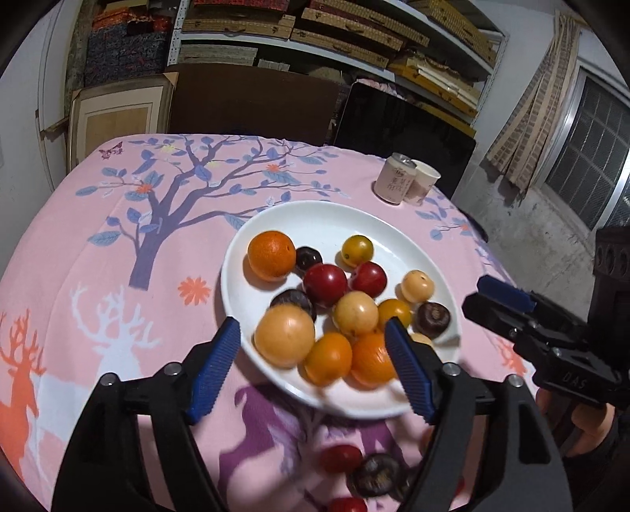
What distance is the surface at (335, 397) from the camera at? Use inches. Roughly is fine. 6
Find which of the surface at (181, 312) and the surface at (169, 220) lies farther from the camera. surface at (169, 220)
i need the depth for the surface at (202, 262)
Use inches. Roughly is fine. 9
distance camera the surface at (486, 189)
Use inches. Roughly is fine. 51
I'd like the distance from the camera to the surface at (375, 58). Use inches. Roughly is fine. 36
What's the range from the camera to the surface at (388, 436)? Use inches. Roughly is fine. 6
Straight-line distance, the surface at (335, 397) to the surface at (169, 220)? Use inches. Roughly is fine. 10
